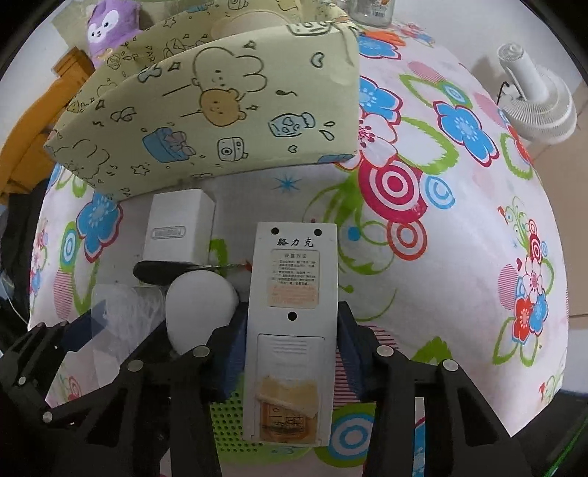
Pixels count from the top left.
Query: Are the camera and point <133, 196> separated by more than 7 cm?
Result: yes
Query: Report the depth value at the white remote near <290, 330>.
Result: approx. 10.1 cm
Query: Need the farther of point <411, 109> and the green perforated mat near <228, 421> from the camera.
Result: point <411, 109>
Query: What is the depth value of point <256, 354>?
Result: approx. 9.8 cm
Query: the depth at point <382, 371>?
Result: approx. 6.7 cm
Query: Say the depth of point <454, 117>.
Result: approx. 15.4 cm
